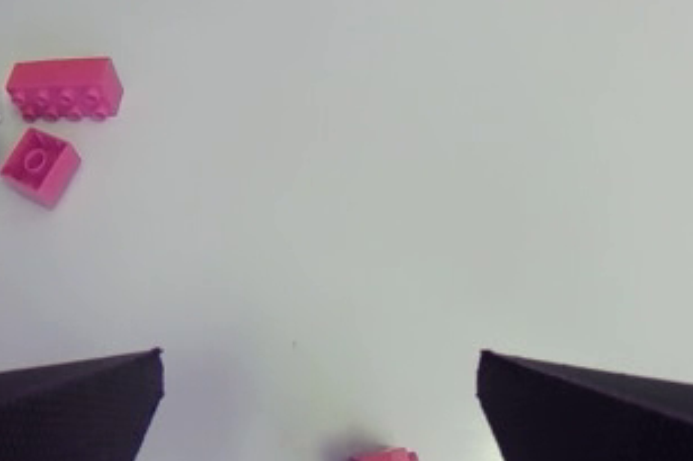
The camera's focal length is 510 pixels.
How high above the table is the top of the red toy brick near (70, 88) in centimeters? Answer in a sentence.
Measured up from the table, the highest point of the red toy brick near (70, 88) is at 3.1 centimetres.
